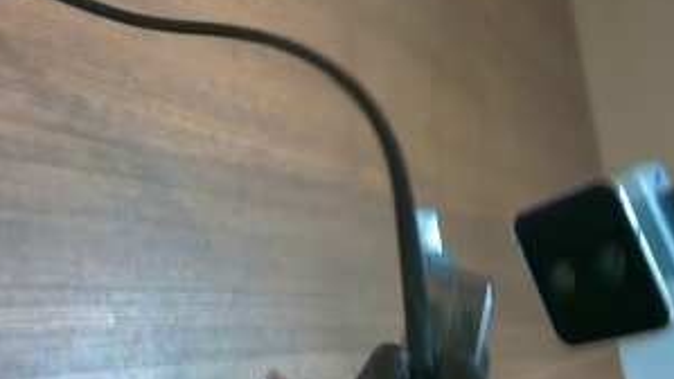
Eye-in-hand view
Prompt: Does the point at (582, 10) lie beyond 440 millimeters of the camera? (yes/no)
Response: Yes

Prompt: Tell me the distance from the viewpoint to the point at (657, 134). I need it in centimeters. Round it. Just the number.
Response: 86

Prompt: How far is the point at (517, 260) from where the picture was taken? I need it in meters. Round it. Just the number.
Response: 0.57

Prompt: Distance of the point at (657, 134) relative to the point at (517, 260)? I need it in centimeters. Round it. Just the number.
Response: 40

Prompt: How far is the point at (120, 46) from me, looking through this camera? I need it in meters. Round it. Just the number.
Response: 0.28

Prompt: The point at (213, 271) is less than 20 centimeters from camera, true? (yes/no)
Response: No

